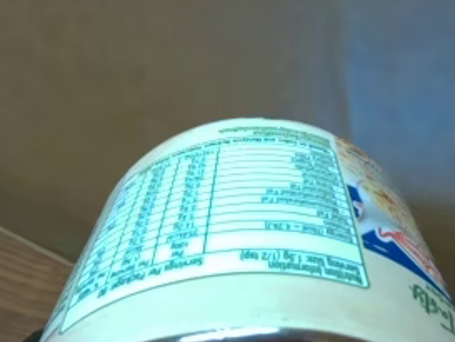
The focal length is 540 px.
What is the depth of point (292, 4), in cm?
18.0
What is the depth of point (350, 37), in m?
0.175
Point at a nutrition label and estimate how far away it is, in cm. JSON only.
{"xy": [235, 207], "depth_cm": 7.7}
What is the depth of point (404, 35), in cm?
16.5
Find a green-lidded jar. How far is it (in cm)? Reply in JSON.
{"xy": [259, 339], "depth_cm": 5.8}
